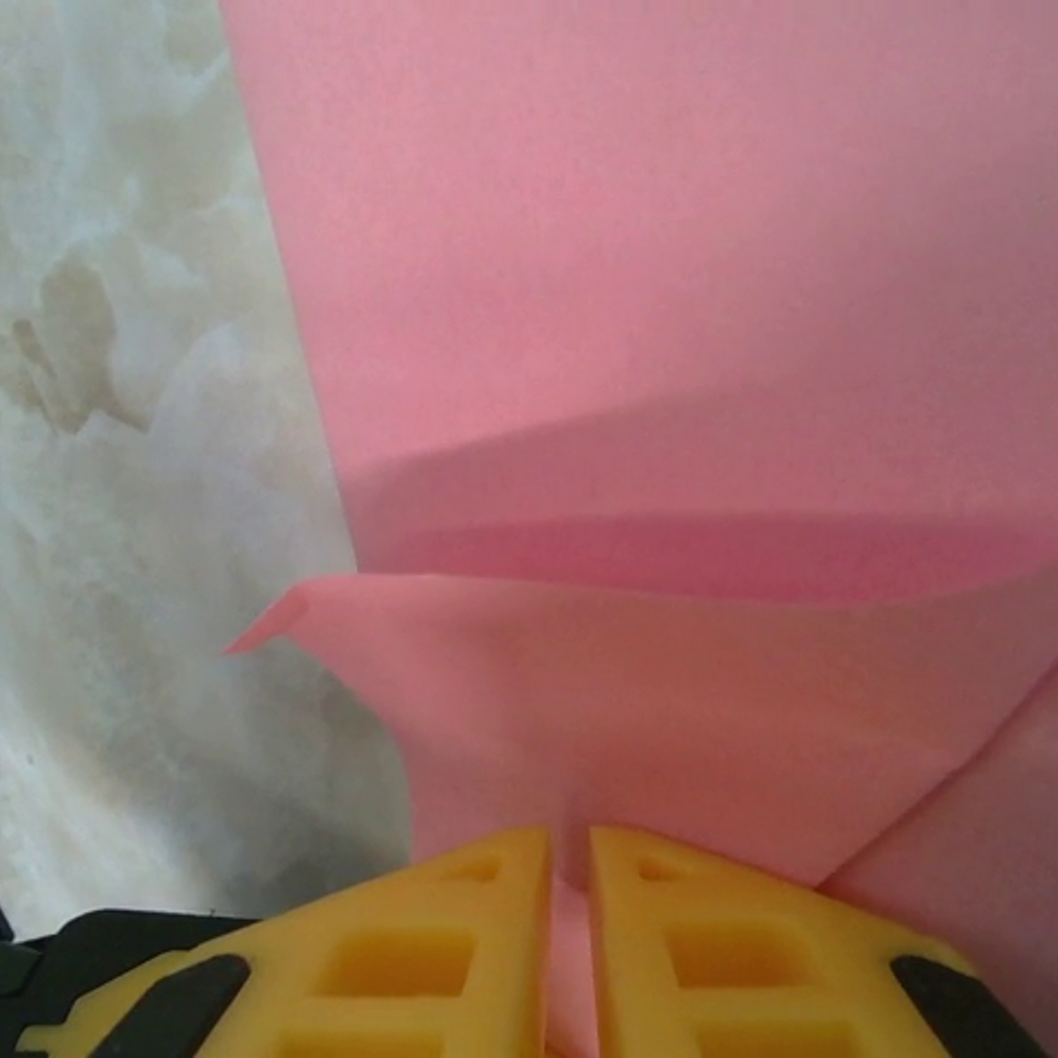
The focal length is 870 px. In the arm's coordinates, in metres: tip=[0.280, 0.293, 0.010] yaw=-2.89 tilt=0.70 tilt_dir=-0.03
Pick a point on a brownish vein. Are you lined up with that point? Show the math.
Brownish vein: pixel (73, 342)
Where the gripper would land if lowered straight down: (586, 857)
Error right in the picture ≈ -0.103 m
Error up in the picture ≈ 0.053 m
Picture right, in the arm's axes = (cos(yaw), sin(yaw)) = (cos(-2.89), sin(-2.89)) = (-0.969, -0.249)
Picture up, in the arm's axes = (-sin(yaw), cos(yaw)) = (0.249, -0.969)
Move = error right × picture right + error up × picture up = -0.103 × (-0.969, -0.249) + 0.053 × (0.249, -0.969) = (0.113, -0.026) m
Target = tip + move = (0.280, 0.293) + (0.113, -0.026) = (0.393, 0.267) m
Length of the move = √(0.113² + (-0.026)²) = 0.116 m
Lined up (within 0.02 m)? 0.116 ≥ 0.02, so no
